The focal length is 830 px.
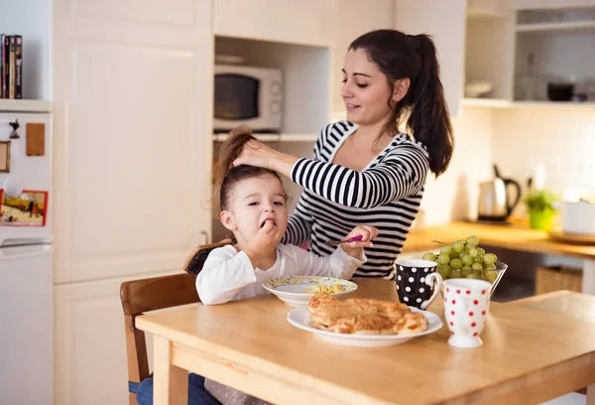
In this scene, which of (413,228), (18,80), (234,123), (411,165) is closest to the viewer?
(411,165)

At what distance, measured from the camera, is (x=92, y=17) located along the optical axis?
110 inches

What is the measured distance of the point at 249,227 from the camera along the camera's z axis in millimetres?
1917

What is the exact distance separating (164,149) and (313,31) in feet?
2.89

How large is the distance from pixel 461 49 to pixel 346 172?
213cm

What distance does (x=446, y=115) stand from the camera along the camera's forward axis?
2277 millimetres

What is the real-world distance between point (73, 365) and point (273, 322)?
1.51 metres

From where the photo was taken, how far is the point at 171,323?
1.58 m

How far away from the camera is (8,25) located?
294 cm

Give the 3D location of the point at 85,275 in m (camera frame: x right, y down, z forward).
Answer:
(-0.73, 0.25, 2.87)

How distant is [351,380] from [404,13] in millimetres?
3084

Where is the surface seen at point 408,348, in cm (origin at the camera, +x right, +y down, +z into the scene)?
(19, 25, 142)

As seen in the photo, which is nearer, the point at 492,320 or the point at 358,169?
the point at 492,320

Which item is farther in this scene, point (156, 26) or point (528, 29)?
point (528, 29)

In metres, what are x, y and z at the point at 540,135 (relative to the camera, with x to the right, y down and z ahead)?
(1.29, -0.36, 4.42)

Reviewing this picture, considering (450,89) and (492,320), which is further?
(450,89)

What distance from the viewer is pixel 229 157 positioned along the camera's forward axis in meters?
2.02

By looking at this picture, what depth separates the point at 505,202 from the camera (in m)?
4.42

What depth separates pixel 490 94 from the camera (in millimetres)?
4164

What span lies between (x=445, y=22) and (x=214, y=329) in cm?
276

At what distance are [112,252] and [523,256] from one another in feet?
7.74

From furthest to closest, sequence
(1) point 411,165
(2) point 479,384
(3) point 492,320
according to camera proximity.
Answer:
(1) point 411,165
(3) point 492,320
(2) point 479,384

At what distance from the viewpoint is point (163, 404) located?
163 centimetres
